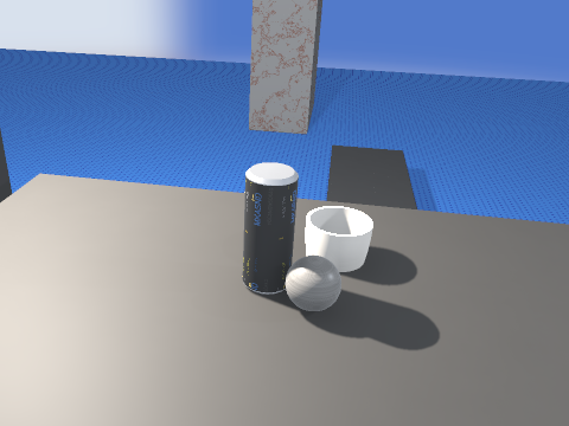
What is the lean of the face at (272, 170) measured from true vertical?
90 deg

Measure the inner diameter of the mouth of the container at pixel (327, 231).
0.07 metres

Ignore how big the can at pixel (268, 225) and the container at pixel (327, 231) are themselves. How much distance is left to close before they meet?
0.04 metres

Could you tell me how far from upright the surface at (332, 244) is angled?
2 deg

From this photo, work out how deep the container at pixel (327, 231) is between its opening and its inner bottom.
0.04 metres

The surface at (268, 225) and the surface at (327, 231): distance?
0.16 metres

